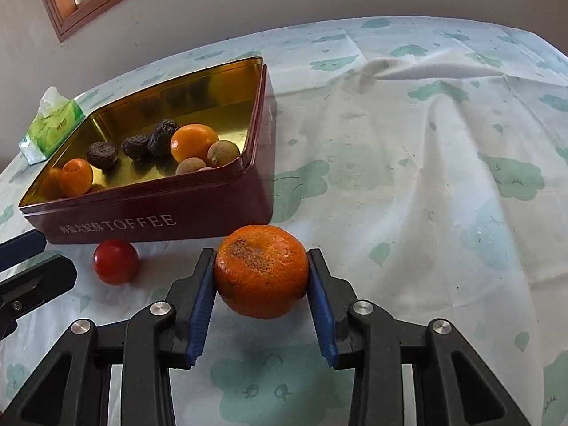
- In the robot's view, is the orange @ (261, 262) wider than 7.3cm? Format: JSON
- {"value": false}
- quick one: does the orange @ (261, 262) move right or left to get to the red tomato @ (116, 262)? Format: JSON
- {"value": "left"}
